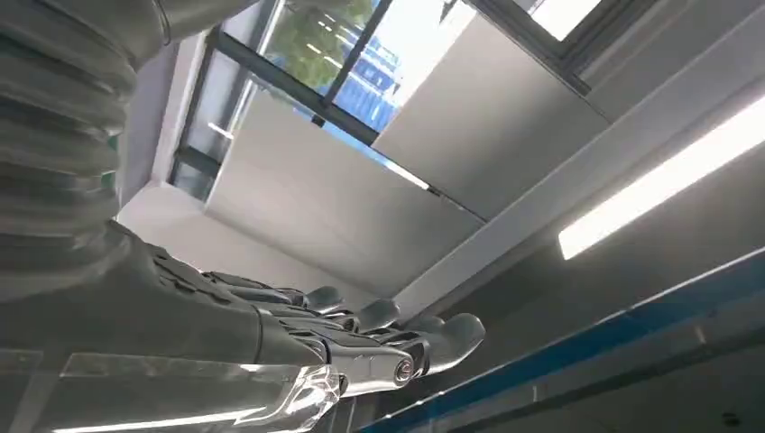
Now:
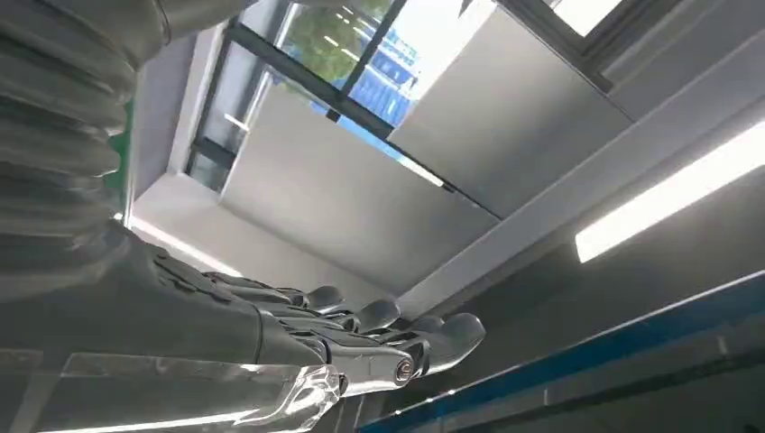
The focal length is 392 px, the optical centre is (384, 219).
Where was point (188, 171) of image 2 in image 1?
[172, 180]
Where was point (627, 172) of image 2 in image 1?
[606, 172]
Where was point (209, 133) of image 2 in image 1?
[193, 142]
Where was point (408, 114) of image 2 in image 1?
[392, 119]
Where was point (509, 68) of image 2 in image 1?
[489, 72]
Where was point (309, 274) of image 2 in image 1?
[298, 280]
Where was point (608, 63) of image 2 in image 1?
[585, 66]
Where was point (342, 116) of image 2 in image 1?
[327, 122]
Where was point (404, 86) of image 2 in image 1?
[387, 92]
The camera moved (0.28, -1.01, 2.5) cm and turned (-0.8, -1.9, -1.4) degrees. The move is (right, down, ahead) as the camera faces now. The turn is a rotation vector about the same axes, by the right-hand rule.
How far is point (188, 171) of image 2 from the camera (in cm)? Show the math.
In image 1: (172, 180)
Lens distortion: small
Corrected for the turn = (172, 180) rotated by (0.8, 1.9, 1.4) degrees = (189, 170)
Parallax in x = 189 − 188 = 1 px, too small to triangulate
Depth ≈ 398.2 cm
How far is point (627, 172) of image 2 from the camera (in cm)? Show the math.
In image 1: (606, 172)
Lens distortion: small
Corrected for the turn = (606, 172) rotated by (0.8, 1.9, 1.4) degrees = (625, 171)
Parallax in x = 625 − 627 = -2 px, too small to triangulate
Depth ≈ 281.5 cm
